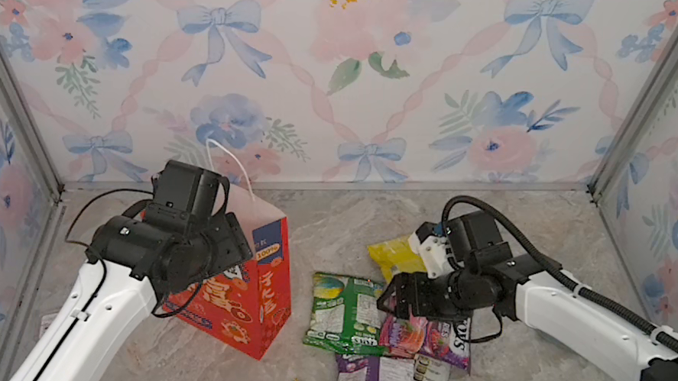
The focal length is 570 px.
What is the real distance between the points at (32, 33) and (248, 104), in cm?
39.5
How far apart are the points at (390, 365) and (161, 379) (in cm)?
38.0
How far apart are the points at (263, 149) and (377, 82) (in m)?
0.275
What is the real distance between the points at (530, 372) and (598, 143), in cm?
54.0
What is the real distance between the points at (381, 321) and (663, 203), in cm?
58.2
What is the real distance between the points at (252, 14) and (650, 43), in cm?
70.5
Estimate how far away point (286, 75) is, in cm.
106.9
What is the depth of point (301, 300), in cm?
104.7
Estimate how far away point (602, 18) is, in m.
0.976
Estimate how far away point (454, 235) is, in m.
0.758
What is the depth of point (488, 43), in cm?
102.1
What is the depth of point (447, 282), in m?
0.793
